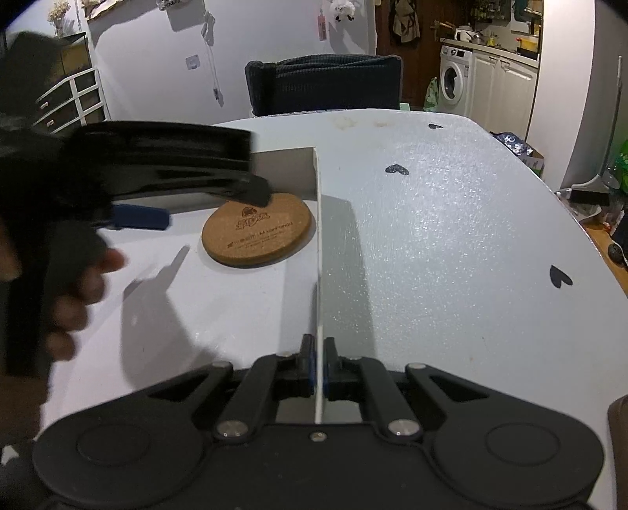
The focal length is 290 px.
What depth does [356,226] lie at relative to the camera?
0.806 ft

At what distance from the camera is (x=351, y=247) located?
228mm

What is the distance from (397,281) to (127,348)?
201 millimetres

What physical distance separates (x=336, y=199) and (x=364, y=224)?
0.156 feet

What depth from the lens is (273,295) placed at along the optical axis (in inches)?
7.80

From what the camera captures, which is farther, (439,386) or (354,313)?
(354,313)

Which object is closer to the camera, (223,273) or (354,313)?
(354,313)

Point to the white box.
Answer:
(318, 250)

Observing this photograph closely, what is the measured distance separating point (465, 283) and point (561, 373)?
9.9 centimetres

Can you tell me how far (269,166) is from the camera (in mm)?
261

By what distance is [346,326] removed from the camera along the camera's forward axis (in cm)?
18.0

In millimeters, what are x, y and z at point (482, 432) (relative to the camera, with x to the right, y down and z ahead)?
(35, 34, 48)

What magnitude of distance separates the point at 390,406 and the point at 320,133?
41.7cm

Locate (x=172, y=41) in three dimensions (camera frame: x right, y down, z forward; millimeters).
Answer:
(-569, -883, 742)

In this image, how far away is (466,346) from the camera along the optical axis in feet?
0.53

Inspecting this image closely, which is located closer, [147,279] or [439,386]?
[439,386]

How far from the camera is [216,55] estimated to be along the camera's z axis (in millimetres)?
818

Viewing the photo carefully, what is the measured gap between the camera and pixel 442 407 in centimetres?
6.1
